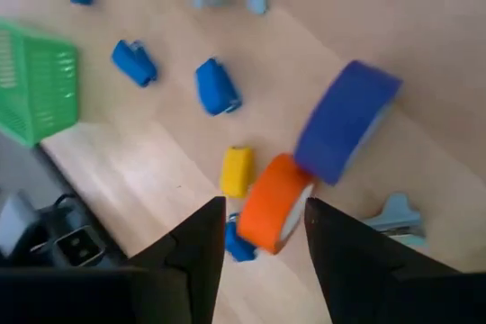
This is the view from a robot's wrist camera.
Looking at the gripper, is the larger basket seen at <5, 73> off to its left or its right? -> left
Measure the sideways offset of the blue tape roll seen at <362, 93> from the jaws. No need to be exact. -> right: 4 centimetres
To aim straight at the larger basket seen at <5, 73>, how far up or down in the gripper frame should the gripper travel? No need to be exact. -> up: 3 centimetres
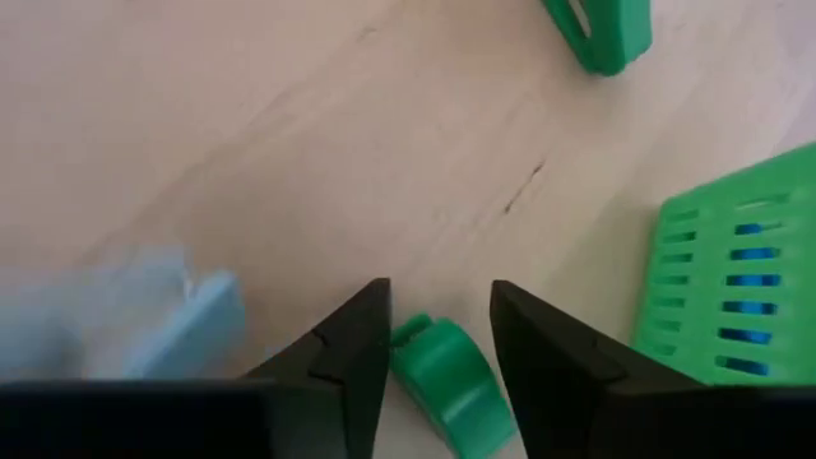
Looking at the gripper, is the green basket seen at <727, 320> off to its left or its right? -> right
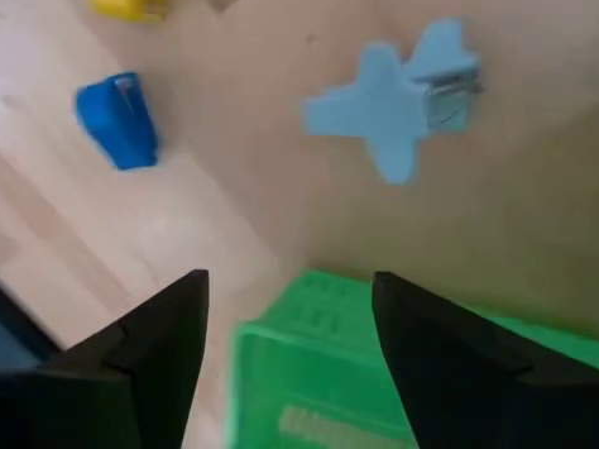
Looking at the gripper, is the blue block seen at <111, 106> off to its left or its right? -> left
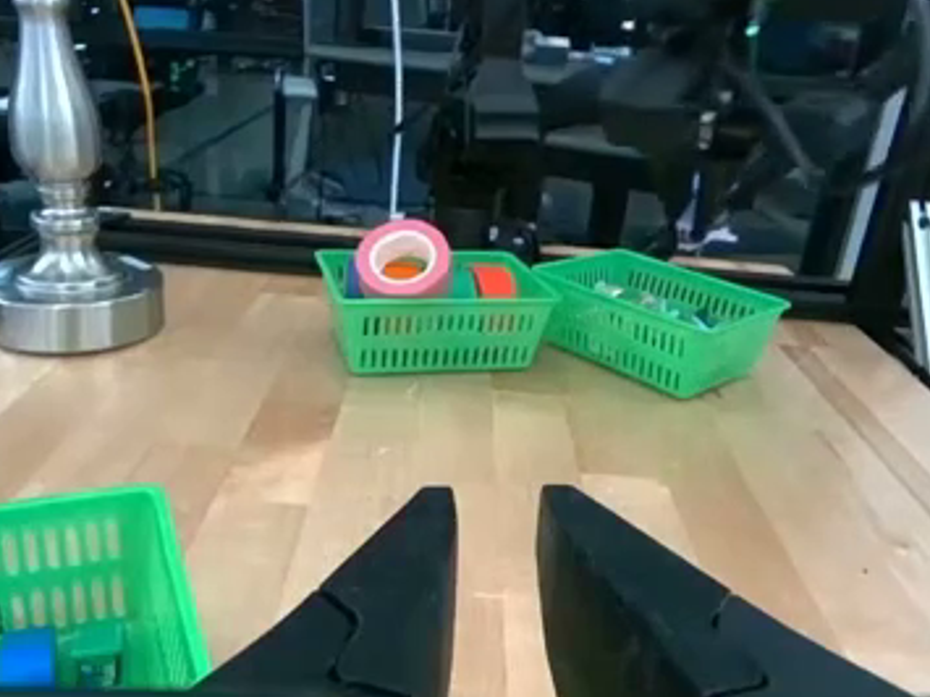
Looking at the gripper, is the blue block seen at <30, 643> off to its left or its right? -> left
